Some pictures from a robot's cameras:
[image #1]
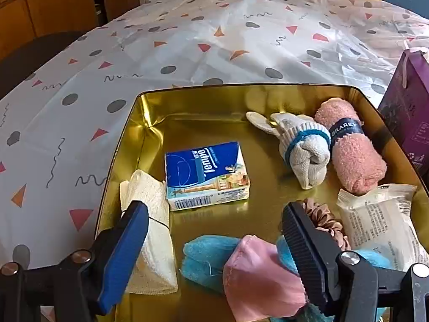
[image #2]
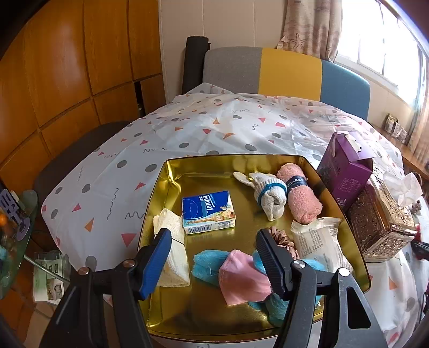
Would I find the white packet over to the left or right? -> right
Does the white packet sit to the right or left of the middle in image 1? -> right
